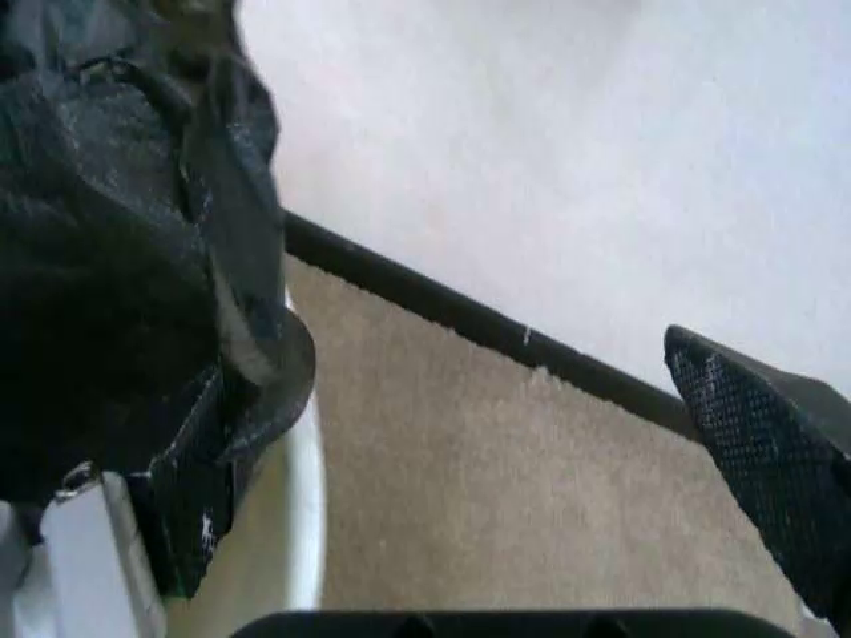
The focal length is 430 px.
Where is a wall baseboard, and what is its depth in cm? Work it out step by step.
Location: (314, 245)
Edges: (482, 346), (498, 314)
Size in pixels = sqrt((498 - 482)^2 + (346 - 314)^2) = 36 px
Physical size ≈ 4.6 cm
Depth = focal length * physical size / size in pixels = 430 * 4.6 / 36 = 54.9 cm
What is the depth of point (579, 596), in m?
0.488
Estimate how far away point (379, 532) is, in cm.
45.4
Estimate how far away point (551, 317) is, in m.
0.520
